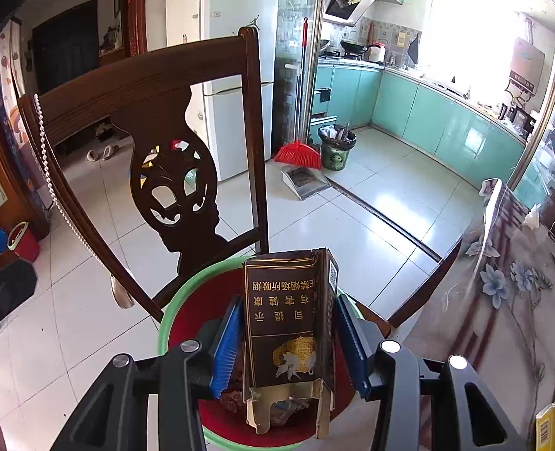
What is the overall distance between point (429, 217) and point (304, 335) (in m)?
1.664

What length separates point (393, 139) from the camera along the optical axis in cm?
227.8

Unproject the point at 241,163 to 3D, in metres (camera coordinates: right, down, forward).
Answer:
(-0.249, -0.426, 1.587)

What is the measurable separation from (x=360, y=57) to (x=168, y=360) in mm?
2702

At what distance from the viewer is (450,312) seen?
18.2 cm

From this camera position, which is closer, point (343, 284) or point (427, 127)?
point (343, 284)

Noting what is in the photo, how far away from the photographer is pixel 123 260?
1.095 metres

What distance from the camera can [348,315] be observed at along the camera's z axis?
9.3cm

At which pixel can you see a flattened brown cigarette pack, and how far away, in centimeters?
[290,330], 9.9 centimeters

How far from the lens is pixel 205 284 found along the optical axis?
11.23 inches

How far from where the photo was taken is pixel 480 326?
6.34 inches

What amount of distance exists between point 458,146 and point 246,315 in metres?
2.600

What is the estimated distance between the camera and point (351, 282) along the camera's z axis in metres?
1.060

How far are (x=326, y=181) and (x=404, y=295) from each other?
89.4cm

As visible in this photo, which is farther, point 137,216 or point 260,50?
point 137,216

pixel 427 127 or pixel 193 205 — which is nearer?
pixel 193 205

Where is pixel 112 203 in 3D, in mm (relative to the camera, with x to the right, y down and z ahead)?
(-1200, -186, 1429)

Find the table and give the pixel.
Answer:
(520,292)

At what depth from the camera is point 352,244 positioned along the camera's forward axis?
4.008 feet
